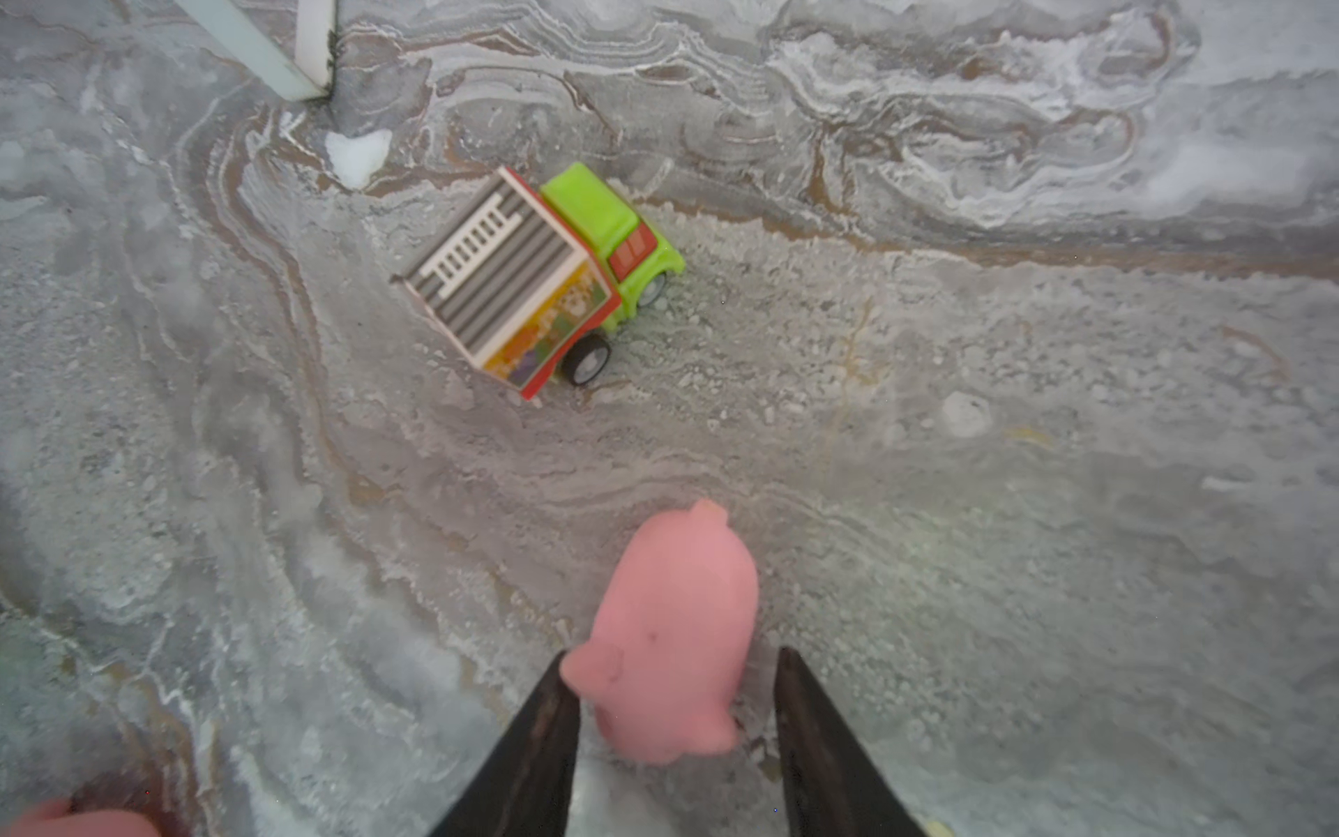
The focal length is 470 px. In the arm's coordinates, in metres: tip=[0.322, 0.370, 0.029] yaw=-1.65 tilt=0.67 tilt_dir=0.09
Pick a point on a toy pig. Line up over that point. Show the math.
Toy pig: pixel (657, 669)
Where the gripper would land: (673, 679)
Gap right in the image ≈ -0.001 m
Gap up in the image ≈ 0.005 m
Image right, in the arm's axes = (cos(yaw), sin(yaw)) = (cos(-1.65), sin(-1.65)) = (-0.079, -0.997)
Image up, in the arm's axes = (-sin(yaw), cos(yaw)) = (0.997, -0.079)
Move = gap right × image right + gap up × image up = -0.001 × (-0.079, -0.997) + 0.005 × (0.997, -0.079) = (0.005, 0.001) m
New position = tip + move = (0.322, 0.370) + (0.005, 0.001) = (0.327, 0.371) m
Distance to move = √(0.005² + 0.001²) = 0.005 m
Lined up already (within 0.02 m)? 0.005 < 0.02, so yes
